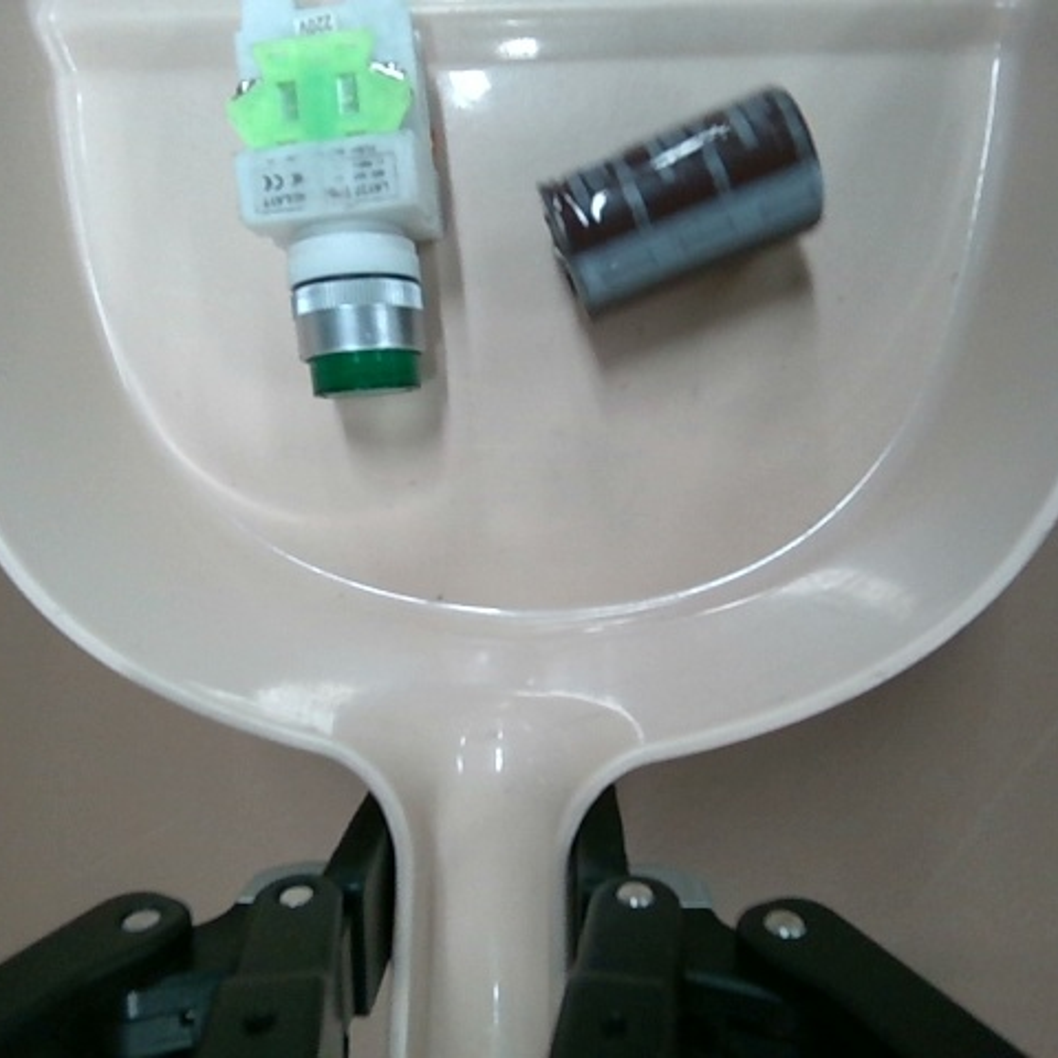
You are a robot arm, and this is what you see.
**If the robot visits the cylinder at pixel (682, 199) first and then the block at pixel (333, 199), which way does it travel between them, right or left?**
Left

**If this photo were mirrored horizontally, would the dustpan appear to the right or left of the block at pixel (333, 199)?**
Left

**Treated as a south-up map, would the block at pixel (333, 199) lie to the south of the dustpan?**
Yes

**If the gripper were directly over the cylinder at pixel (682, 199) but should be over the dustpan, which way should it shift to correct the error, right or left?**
Left

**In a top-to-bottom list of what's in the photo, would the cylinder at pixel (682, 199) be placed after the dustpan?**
No

